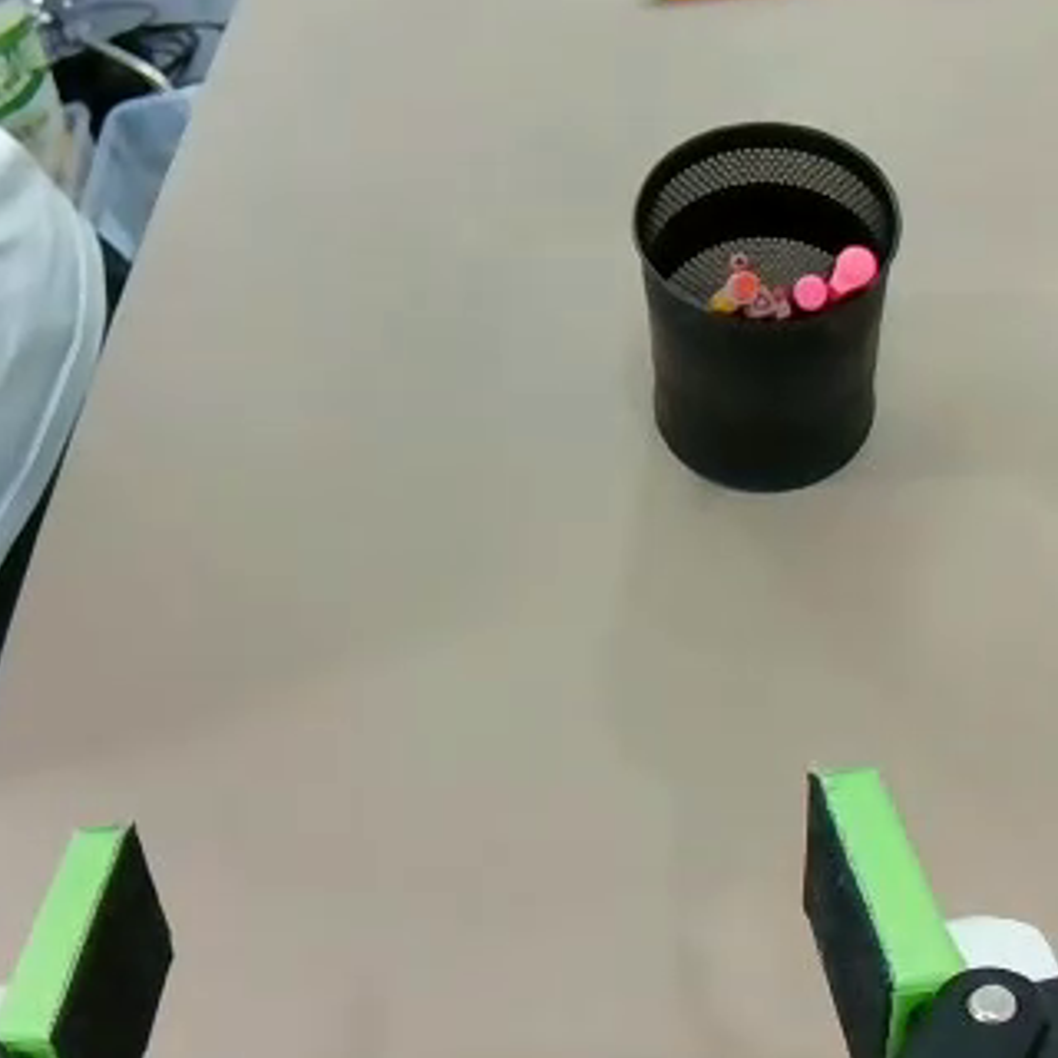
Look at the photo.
Next: overall length of the pen holder.
Options: 0.09 m | 0.13 m | 0.25 m | 0.18 m
0.13 m
narrower than 0.05 m, the pen holder?
Options: Yes | No
No
